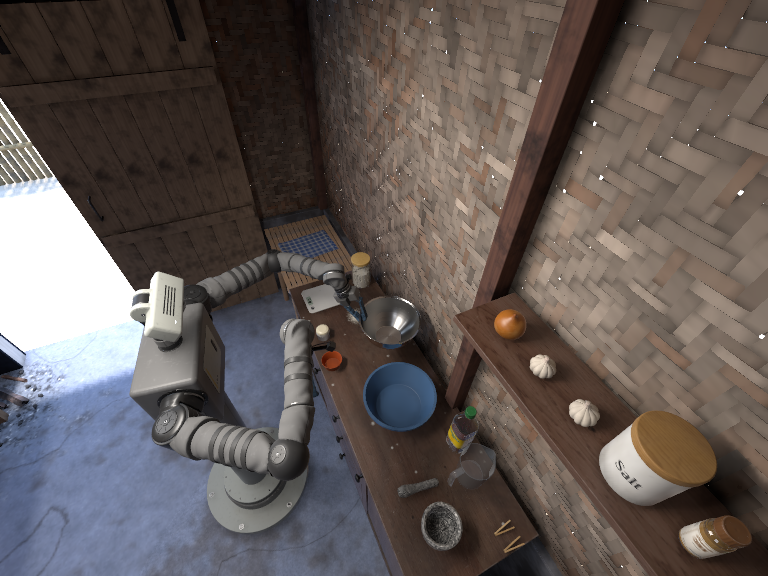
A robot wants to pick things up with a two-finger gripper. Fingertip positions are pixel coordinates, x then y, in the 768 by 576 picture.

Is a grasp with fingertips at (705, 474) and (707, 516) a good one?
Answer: No

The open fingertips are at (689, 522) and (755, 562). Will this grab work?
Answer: Yes

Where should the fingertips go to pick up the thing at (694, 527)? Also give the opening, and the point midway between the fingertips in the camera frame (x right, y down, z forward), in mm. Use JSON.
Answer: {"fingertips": [[703, 511], [738, 560]], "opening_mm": 64, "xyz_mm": [510, 374, 544]}

